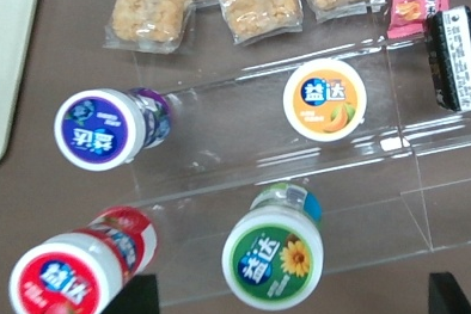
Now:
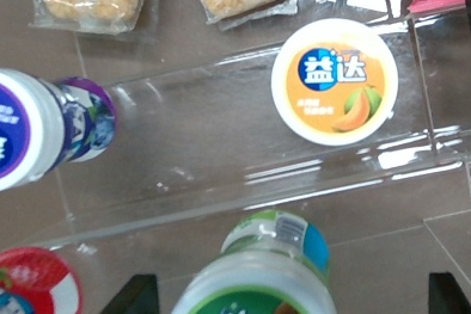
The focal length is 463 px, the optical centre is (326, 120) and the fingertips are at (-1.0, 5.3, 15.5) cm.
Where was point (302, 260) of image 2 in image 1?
[303, 212]
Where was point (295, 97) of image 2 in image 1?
[299, 109]
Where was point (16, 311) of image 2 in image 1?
[127, 242]
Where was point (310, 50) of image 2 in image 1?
[308, 79]
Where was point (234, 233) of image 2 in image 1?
[259, 197]
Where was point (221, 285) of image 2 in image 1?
[256, 224]
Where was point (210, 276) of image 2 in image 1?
[249, 219]
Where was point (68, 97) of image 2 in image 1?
[143, 105]
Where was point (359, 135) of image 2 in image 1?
[340, 134]
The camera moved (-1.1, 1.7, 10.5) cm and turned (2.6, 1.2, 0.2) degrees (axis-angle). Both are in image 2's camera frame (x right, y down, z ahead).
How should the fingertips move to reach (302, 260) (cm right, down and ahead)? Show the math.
Same point in image 1: (303, 212)
Lens distortion: small
With the camera's turn undone = (303, 212) rotated by (-2.6, -1.2, -0.2) degrees = (293, 234)
Parallax in y = 234 - 260 = -26 px
Pixels from centre = 234 - 120 = 114 px
Depth = (focal length * move down - pixels from centre * move ahead) / parallax = (463 * 1.7 - 114 * 10.5) / (-26) = (787.1 - 1197) / (-26) = -409.9 / (-26) = 15.8 cm
Right of the camera = (x - centre x) * depth / focal length = (302 - 326) * 15.8 / 463 = -0.8 cm
Down from the camera = (y - centre y) * depth / focal length = (260 - 120) * 15.8 / 463 = 4.8 cm
Offset = (right, down, depth) - fingertips = (-0.8, 4.8, 15.8) - (-1.0, 5.3, 15.5) = (0.2, -0.5, 0.3) cm
Would closing now pinch that exact spot? yes
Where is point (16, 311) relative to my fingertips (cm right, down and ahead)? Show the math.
Same point in image 1: (127, 242)
Lens distortion: small
With the camera's turn undone = (127, 242) rotated by (-2.6, -1.2, -0.2) degrees = (113, 267)
Parallax in x = 113 - 16 = 97 px
Pixels from centre = 113 - 326 = -213 px
Depth = (focal length * move right - pixels from centre * move ahead) / parallax = (463 * (-1.1) - (-213) * 10.5) / 97 = (-509.3 - (-2236.5)) / 97 = 1727.2 / 97 = 17.8 cm
Right of the camera ~ -12.1 cm
Down from the camera ~ 7.5 cm
Offset = (right, down, depth) - fingertips = (-12.1, 7.5, 17.8) - (-1.0, 5.3, 15.5) = (-11.1, 2.2, 2.3) cm
Would closing now pinch that exact spot? no
